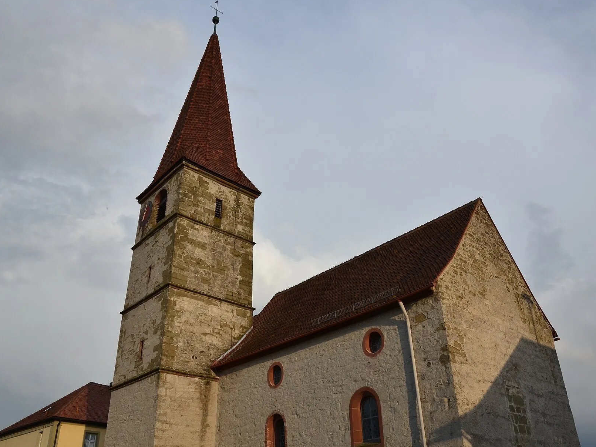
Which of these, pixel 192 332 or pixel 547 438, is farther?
pixel 192 332

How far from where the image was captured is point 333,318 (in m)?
14.3

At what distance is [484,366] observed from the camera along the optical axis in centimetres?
1206

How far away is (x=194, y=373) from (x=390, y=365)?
740cm

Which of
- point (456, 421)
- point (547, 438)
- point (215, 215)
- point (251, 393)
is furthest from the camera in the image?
point (215, 215)

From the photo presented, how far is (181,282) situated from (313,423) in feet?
22.8

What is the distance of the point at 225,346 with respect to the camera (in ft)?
60.2

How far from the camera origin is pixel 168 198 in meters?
20.2

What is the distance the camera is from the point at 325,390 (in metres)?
13.6

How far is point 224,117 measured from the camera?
78.0 feet

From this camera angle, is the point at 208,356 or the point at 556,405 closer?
the point at 556,405

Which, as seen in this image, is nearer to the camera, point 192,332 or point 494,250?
point 494,250

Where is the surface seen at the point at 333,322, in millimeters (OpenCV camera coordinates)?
(934, 2610, 13932)

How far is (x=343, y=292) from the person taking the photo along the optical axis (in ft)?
51.7

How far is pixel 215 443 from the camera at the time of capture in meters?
16.6

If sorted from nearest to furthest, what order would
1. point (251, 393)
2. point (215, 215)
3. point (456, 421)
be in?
point (456, 421) → point (251, 393) → point (215, 215)

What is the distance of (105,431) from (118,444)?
6.28 metres

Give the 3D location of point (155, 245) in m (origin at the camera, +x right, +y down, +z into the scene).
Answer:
(-5.25, 0.80, 19.62)

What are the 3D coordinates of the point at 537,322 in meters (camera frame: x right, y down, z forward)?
(6.91, 2.85, 14.97)

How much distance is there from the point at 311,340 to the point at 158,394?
506cm

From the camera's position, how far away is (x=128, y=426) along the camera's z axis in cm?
1679

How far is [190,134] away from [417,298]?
44.4ft

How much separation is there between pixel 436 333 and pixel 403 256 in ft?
12.3
